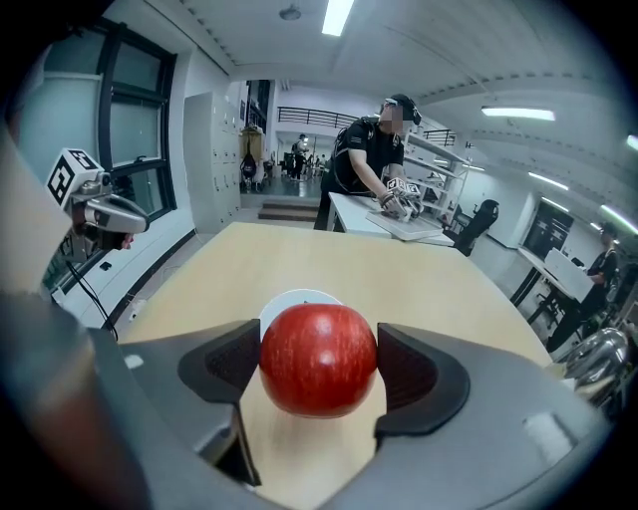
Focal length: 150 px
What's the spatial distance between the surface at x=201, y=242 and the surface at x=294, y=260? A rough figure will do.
2.02 metres.
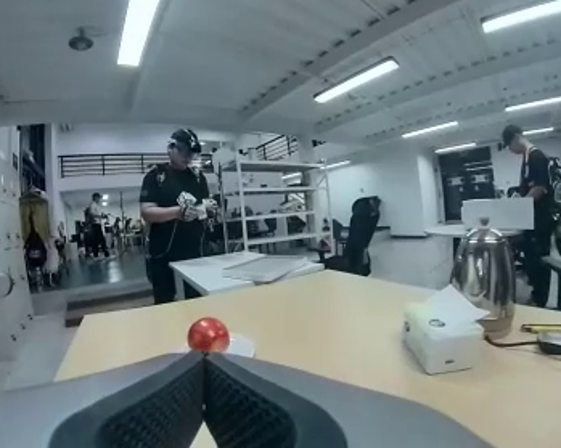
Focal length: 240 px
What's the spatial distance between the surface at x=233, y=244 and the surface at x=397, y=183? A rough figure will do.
4.05 metres.
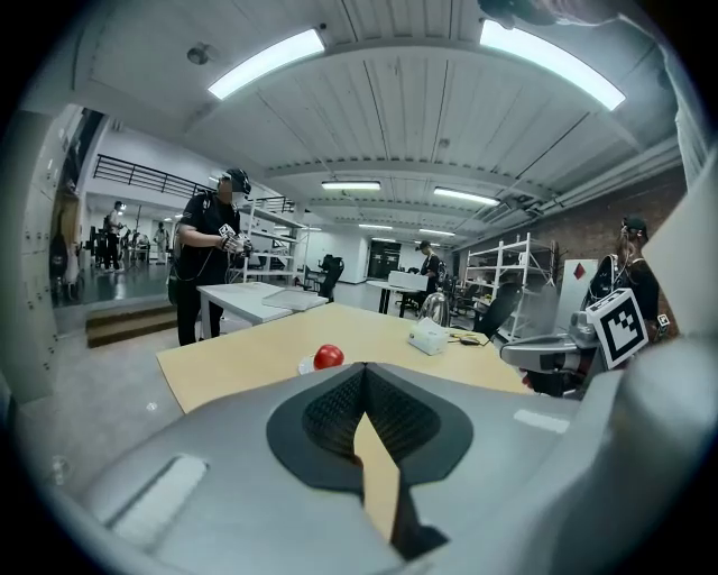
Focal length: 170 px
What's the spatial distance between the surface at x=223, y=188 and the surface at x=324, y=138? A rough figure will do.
1.93 metres.
